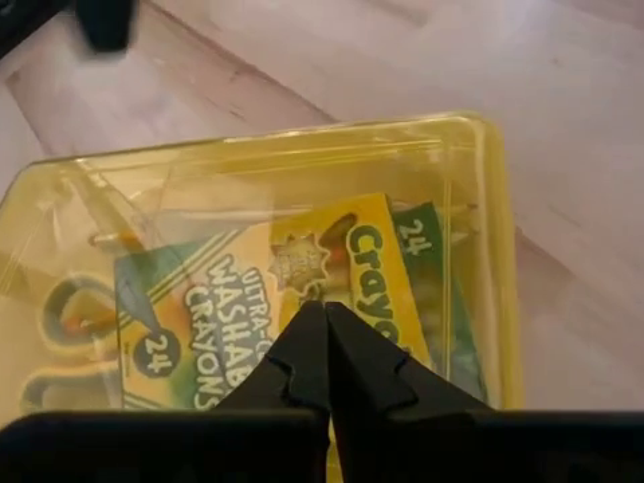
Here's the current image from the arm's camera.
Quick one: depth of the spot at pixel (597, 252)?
roughly 0.165 m
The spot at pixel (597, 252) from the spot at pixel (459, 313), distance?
roughly 0.054 m
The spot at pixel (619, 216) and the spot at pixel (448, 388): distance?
roughly 0.141 m
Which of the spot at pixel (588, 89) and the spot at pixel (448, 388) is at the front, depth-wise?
the spot at pixel (448, 388)
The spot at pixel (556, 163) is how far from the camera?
roughly 0.186 m
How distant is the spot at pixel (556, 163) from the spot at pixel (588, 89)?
roughly 0.042 m
